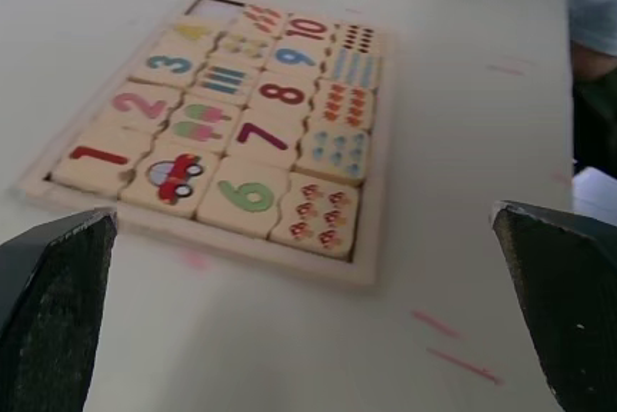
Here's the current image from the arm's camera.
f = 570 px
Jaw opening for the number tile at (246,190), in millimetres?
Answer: It measures about 26 millimetres.
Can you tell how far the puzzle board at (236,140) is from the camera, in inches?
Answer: About 9.0 inches.
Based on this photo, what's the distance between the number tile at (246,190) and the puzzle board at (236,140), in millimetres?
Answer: Looks like 30 millimetres.
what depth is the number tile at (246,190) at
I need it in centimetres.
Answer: I'd say 20.8 centimetres.
